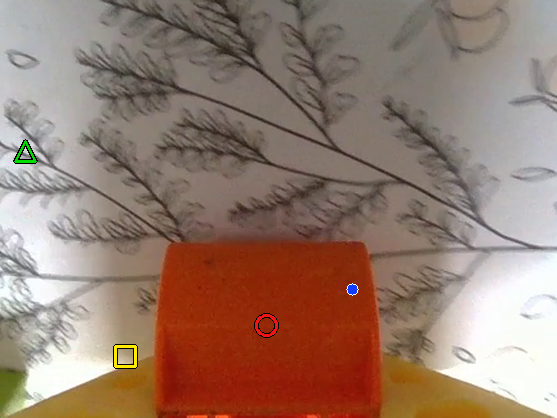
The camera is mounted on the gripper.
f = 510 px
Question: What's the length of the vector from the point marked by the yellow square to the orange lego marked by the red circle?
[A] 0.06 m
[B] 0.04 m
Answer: B

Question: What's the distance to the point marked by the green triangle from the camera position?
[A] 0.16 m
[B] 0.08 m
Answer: B

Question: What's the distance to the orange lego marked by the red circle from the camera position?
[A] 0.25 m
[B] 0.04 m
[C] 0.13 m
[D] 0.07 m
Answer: D

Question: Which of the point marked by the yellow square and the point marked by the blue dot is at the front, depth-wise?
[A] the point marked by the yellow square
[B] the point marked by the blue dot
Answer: B

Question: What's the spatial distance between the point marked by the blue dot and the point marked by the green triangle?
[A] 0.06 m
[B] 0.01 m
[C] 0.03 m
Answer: A

